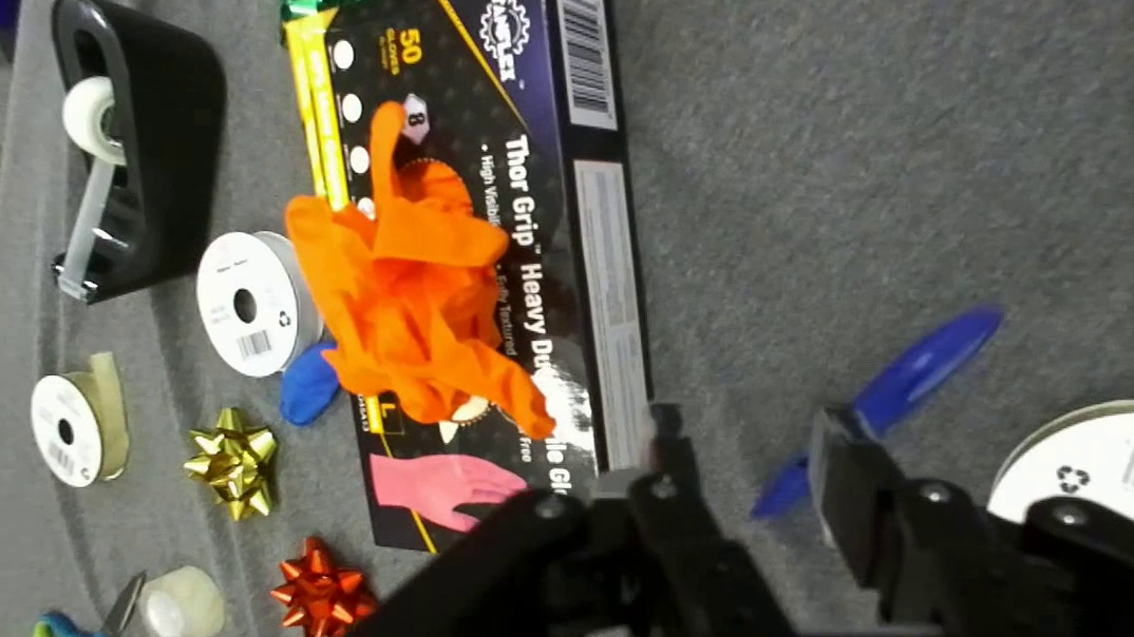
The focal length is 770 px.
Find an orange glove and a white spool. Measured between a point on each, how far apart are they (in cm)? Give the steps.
Orange glove: at (398, 271), depth ≈ 28.0 cm
White spool: at (258, 308), depth ≈ 43.4 cm
Gap across the image ≈ 12.2 cm
Depth gap = 43.4 - 28.0 = 15.4 cm
Distance = sqrt(gap across the image^2 + depth gap^2) = sqrt(12.2^2 + 15.4^2) = 19.6 cm
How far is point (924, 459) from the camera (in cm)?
30.0
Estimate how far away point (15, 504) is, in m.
0.643
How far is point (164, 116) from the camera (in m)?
0.416
